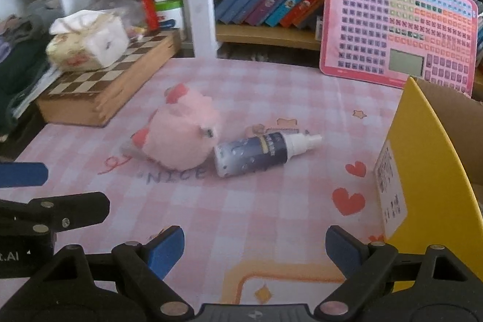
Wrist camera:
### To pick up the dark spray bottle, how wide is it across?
3.6 cm

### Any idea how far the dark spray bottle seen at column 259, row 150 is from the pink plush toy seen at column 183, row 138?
7.4 cm

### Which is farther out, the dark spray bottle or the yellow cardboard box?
the dark spray bottle

